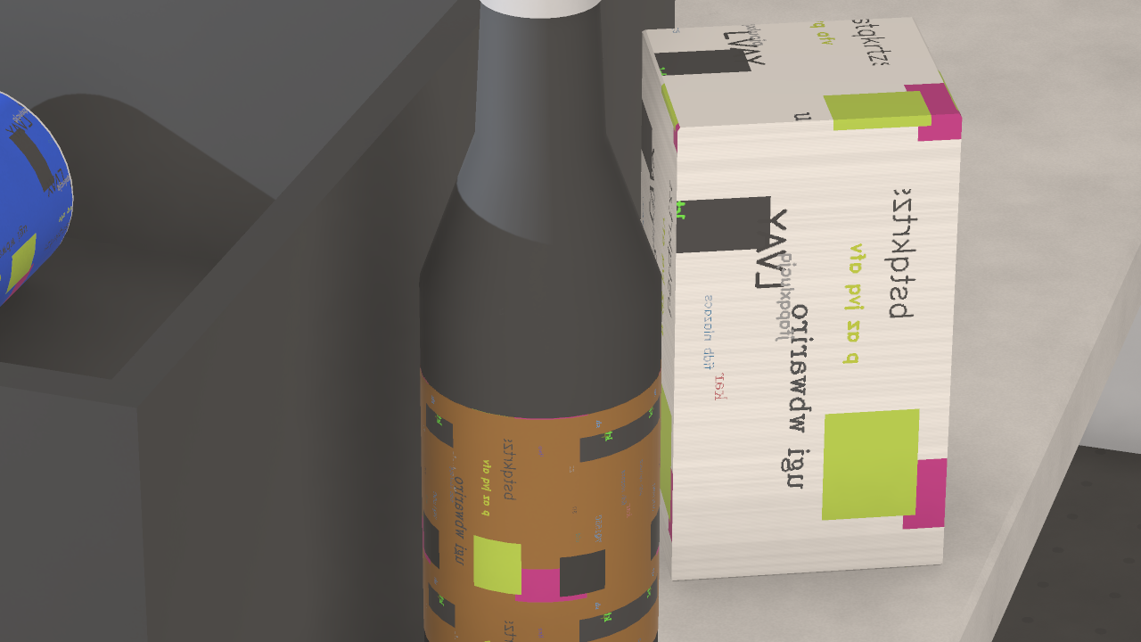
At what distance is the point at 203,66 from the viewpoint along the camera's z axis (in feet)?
4.66

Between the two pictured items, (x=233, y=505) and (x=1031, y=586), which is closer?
(x=233, y=505)

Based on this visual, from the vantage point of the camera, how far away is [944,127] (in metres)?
1.22

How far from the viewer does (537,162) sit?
43.39 inches

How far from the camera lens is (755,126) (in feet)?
3.99

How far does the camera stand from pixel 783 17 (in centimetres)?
163.4

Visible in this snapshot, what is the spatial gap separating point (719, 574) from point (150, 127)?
0.27 meters

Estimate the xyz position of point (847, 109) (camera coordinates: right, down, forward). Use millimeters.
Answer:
(74, -56, 1225)

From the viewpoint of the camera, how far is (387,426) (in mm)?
1171

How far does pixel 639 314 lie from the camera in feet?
3.67

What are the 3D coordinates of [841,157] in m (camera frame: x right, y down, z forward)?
(0.072, -0.043, 1.223)

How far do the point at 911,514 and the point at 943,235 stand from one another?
0.09 metres

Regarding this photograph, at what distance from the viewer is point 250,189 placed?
143.6cm

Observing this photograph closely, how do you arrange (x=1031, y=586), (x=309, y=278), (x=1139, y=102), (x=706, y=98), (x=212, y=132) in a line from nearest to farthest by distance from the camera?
(x=309, y=278) < (x=706, y=98) < (x=212, y=132) < (x=1139, y=102) < (x=1031, y=586)

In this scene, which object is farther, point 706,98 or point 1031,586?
point 1031,586

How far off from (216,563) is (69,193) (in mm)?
368

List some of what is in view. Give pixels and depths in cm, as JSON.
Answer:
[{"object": "box", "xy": [801, 293], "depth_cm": 124.0}]

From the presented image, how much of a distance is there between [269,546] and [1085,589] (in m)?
1.66
